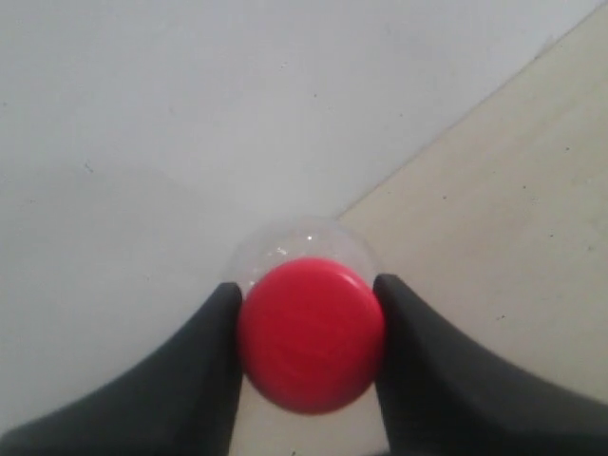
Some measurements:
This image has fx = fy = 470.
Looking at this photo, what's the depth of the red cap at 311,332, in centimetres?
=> Approx. 10.6 cm
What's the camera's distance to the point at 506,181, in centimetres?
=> Approx. 36.0 cm
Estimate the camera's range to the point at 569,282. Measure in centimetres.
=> Approx. 29.7 cm
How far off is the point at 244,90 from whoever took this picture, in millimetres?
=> Approx. 303 mm
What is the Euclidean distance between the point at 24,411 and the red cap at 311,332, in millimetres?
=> Approx. 299 mm
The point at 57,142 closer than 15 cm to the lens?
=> No
